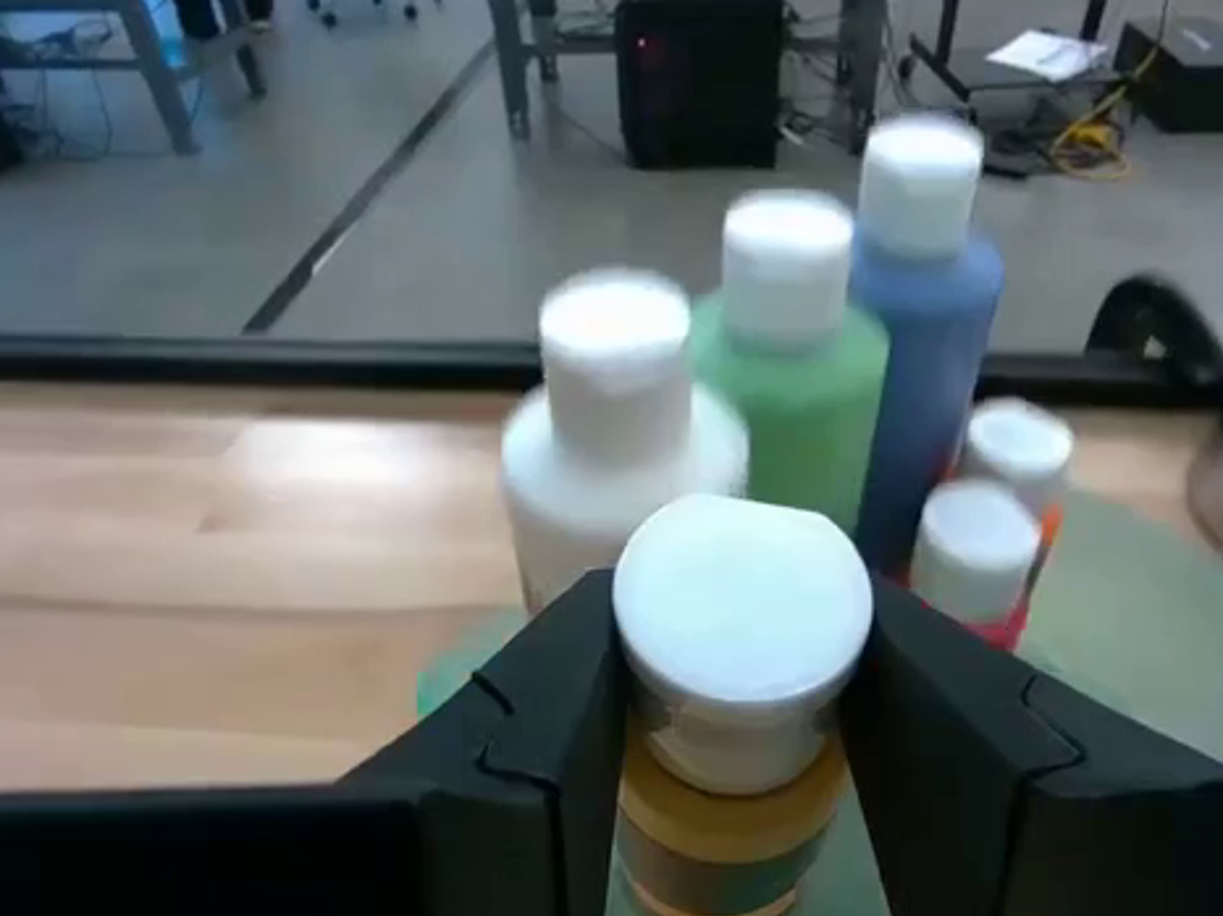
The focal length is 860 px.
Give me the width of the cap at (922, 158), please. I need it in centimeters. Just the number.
2.6

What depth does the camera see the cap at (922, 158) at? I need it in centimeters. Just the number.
19.5

